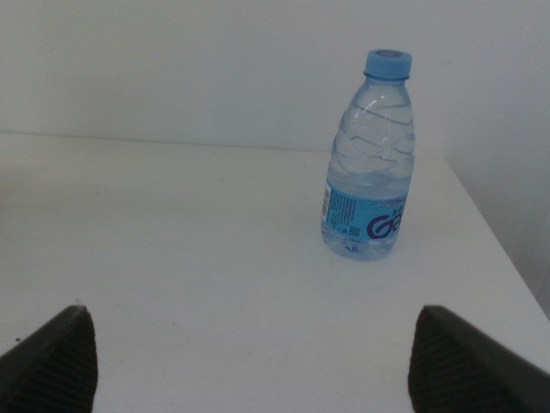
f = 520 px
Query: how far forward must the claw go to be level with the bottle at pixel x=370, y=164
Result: Approximately 10.8 inches
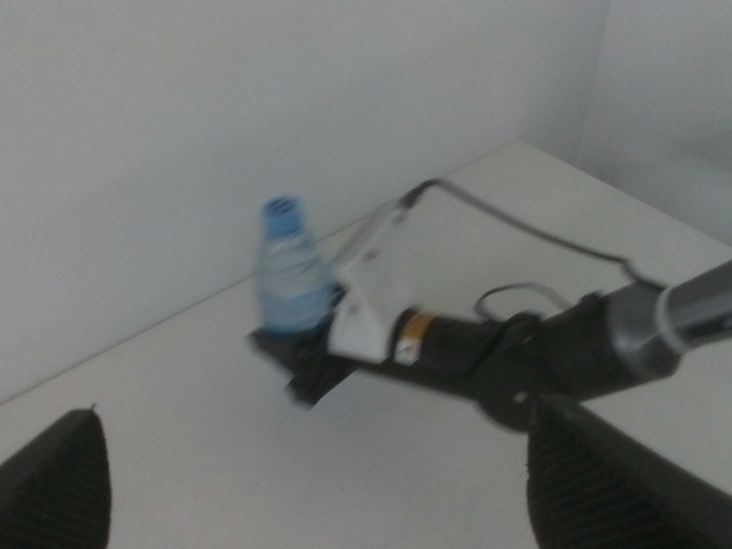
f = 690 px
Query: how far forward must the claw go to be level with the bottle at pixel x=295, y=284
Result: Approximately 14.9 inches
